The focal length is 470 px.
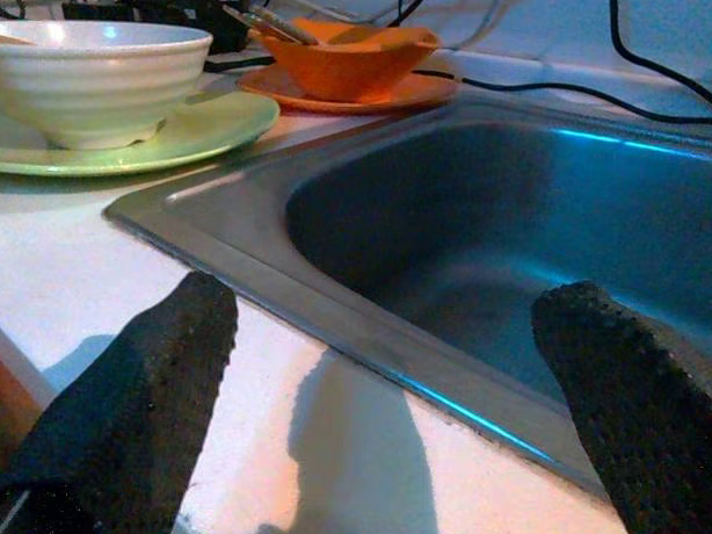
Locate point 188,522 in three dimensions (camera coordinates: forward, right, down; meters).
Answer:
(0.105, -0.038, 0.058)

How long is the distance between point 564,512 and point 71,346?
0.501 ft

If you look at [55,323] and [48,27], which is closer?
[55,323]

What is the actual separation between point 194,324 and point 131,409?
20mm

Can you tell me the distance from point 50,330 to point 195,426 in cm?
11.3

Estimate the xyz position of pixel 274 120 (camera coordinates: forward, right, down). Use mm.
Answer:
(342, -61, -108)

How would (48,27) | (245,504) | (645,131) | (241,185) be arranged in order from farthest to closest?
(645,131) > (48,27) > (241,185) > (245,504)

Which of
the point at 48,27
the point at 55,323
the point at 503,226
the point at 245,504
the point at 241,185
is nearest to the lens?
the point at 245,504

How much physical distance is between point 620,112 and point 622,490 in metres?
0.487

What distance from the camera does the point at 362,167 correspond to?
0.347m

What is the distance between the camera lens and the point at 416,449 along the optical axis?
0.121m

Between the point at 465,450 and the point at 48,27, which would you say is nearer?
the point at 465,450

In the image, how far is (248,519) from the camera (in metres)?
0.106

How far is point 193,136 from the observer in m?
0.325

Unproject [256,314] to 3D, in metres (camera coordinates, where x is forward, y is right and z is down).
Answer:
(0.168, -0.036, 0.017)

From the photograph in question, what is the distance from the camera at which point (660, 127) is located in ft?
1.385

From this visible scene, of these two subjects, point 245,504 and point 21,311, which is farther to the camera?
point 21,311

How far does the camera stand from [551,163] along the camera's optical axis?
44.1cm

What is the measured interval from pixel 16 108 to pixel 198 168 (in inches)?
3.96

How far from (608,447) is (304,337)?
100mm

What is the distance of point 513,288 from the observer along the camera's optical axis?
0.485m

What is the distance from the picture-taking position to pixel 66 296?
176 millimetres

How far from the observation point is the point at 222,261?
0.643 ft
